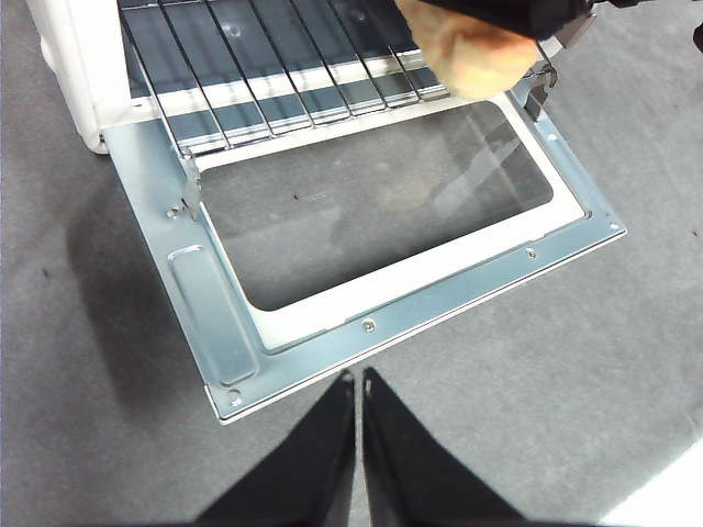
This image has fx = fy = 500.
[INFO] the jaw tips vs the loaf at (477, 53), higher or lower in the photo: lower
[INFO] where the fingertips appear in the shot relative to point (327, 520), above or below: above
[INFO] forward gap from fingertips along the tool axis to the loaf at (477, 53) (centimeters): 15.1
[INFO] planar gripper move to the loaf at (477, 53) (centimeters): right by 5.8; up by 8.3
